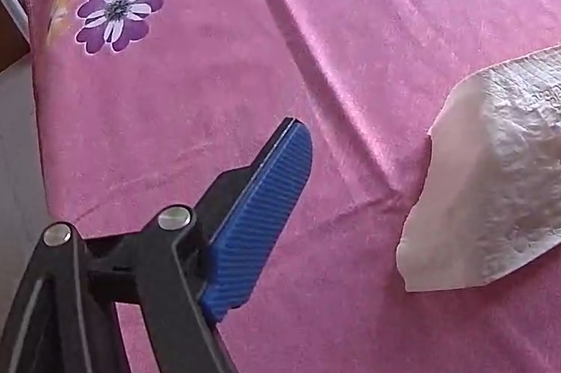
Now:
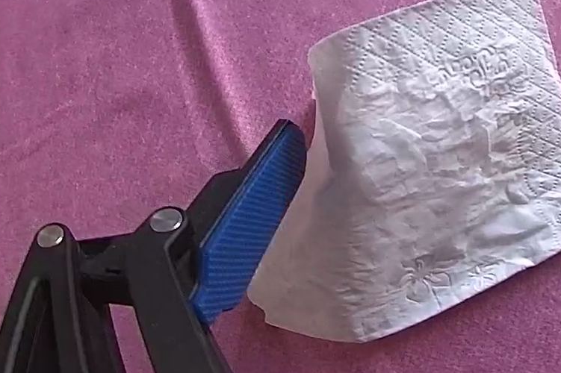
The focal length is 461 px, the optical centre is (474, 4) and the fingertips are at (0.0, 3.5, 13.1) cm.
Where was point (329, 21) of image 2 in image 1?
[431, 85]
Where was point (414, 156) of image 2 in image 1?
[522, 143]
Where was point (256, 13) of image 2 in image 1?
[375, 80]
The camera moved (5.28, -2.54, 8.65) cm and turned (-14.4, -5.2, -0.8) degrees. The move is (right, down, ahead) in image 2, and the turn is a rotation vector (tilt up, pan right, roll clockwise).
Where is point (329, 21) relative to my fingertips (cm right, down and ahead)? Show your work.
Match in image 1: (431, 85)
Lens distortion: small
Without the rotation = (431, 85) rotated by (14.4, 5.2, 0.8) degrees = (473, -32)
Parallax in x = 473 - 329 = 144 px
Pixels from centre = 473 - 474 = -1 px
Depth = (focal length × move right - pixels from centre × move ahead) / parallax = (461 × 5.28 - (-1) × 8.65) / 144 = (2434.08 - (-8.65)) / 144 = 2442.73 / 144 = 17.0 cm
Right of the camera ≈ -5.5 cm
Down from the camera ≈ 0.6 cm
Offset = (right, down, depth) - fingertips = (-5.5, 0.6, 17.0) - (0.0, 3.5, 13.1) = (-5.5, -2.9, 3.9) cm
Between the fingers? no
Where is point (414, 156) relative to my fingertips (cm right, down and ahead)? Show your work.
Match in image 1: (522, 143)
Lens distortion: small
Without the rotation = (522, 143) rotated by (14.4, 5.2, 0.8) degrees = (561, 25)
Parallax in x = 561 - 414 = 147 px
Pixels from centre = 561 - 474 = 87 px
Depth = (focal length × move right - pixels from centre × move ahead) / parallax = (461 × 5.28 - 87 × 8.65) / 147 = (2434.08 - 752.55) / 147 = 1681.53 / 147 = 11.4 cm
Right of the camera ≈ -1.6 cm
Down from the camera ≈ 3.9 cm
Offset = (right, down, depth) - fingertips = (-1.6, 3.9, 11.4) - (0.0, 3.5, 13.1) = (-1.6, 0.4, -1.7) cm
Between the fingers? yes
